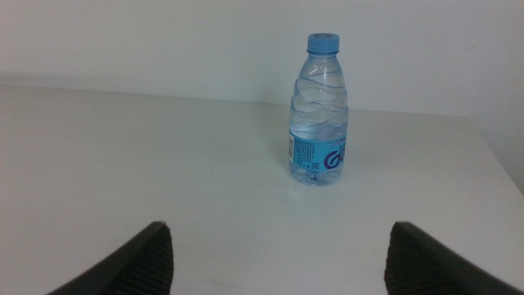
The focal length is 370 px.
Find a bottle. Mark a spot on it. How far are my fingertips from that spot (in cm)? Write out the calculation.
Where the fingertips would meet: pixel (282, 246), depth ≈ 11.9 cm
Bottle: pixel (319, 110), depth ≈ 38.2 cm
Forward = object depth - fingertip depth = 38.2 - 11.9 = 26.3 cm
Right of the fingertips ≈ 5.3 cm
Down from the fingertips ≈ -7.0 cm
Straight-line distance = √(forward² + right² + down²) = √(26.3² + 5.3² + (-7.0)²) = 27.7 cm
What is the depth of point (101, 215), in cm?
38.8
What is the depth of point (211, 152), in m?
0.51
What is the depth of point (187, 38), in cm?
62.1
